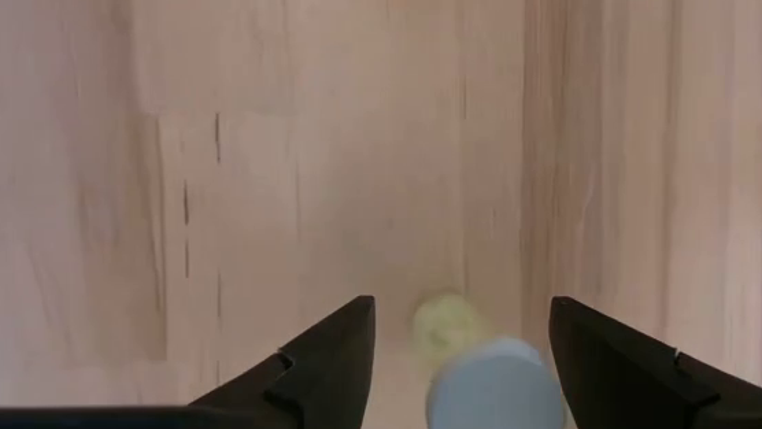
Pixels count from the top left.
The lateral shift required before the jaws line up with the white cap at <494, 407> is 0.001 metres right.
The white cap at <494, 407> is at a depth of 0.079 metres.
